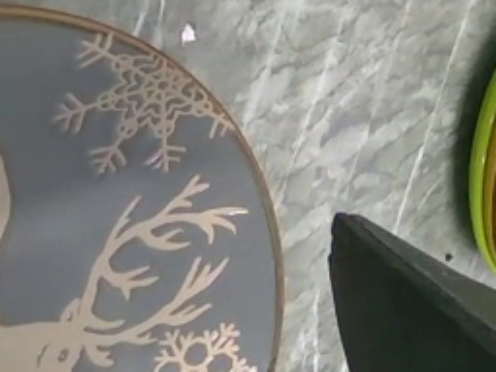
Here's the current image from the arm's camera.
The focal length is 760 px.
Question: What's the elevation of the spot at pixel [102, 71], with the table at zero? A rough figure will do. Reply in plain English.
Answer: Its height is 0.02 m.

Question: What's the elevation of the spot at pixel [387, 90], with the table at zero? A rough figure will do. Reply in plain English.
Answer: It's 0.00 m up.

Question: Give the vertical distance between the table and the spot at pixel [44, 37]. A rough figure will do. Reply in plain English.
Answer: It's 0.02 m up.

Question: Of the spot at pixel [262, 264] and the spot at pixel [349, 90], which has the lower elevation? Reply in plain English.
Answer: It's the spot at pixel [349, 90].

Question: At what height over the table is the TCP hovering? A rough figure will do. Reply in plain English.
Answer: The drop is 0.05 m.

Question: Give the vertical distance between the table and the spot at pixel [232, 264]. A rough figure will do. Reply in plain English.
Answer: It's 0.02 m up.

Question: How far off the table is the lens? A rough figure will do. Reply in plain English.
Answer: It's 0.17 m up.

